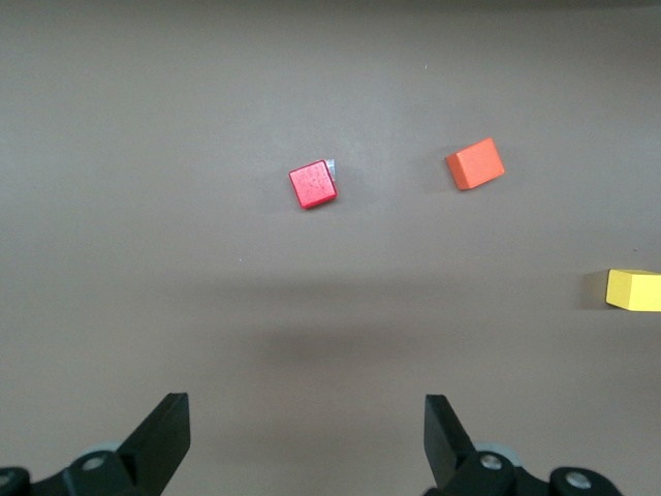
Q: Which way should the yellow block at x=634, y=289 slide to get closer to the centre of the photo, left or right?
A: left
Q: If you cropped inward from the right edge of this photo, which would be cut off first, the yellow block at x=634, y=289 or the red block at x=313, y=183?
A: the yellow block
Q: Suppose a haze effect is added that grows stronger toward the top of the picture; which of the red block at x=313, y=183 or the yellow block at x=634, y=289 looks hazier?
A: the red block
